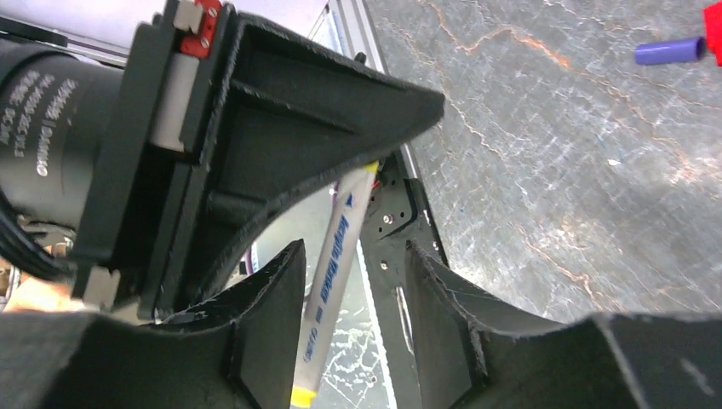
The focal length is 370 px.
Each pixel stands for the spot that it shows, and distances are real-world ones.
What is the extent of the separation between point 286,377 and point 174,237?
0.176 feet

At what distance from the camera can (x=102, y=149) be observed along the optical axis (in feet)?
0.325

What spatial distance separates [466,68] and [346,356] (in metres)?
0.365

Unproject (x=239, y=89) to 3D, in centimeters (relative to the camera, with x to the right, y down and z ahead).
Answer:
(-3.9, -3.8, 12.0)

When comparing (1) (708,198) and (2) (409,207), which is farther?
(2) (409,207)

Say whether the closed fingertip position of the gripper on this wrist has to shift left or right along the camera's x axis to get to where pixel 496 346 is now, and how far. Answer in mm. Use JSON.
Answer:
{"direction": "right", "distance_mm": 19}

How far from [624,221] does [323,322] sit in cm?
21.2

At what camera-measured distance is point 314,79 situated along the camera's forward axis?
0.136m

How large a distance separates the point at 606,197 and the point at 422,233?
172 mm

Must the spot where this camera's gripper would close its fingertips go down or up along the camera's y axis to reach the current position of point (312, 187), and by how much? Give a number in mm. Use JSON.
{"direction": "up", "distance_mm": 23}

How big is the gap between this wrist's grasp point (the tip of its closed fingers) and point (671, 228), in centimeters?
19.8

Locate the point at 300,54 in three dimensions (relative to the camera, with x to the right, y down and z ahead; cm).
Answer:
(-2.1, -5.4, 13.2)

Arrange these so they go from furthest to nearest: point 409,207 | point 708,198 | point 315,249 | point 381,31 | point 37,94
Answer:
point 315,249, point 381,31, point 409,207, point 708,198, point 37,94

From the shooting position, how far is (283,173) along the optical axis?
0.424 feet

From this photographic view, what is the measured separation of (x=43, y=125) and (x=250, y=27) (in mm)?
68

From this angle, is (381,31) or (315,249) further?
(315,249)

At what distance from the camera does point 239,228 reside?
0.121m

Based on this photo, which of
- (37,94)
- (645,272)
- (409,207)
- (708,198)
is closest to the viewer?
(37,94)

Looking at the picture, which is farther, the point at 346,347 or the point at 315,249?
the point at 315,249

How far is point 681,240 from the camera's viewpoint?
0.693 feet

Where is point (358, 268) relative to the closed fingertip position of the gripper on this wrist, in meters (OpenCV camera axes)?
(0.000, 0.063, 0.315)

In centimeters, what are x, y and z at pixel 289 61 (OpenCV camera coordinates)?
(-2.6, -5.3, 13.5)

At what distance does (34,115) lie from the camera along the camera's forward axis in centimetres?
10.5

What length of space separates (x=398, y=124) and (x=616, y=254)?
0.190 meters

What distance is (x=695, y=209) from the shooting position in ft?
0.680

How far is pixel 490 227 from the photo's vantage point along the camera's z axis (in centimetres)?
31.6

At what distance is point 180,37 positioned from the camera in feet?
0.358
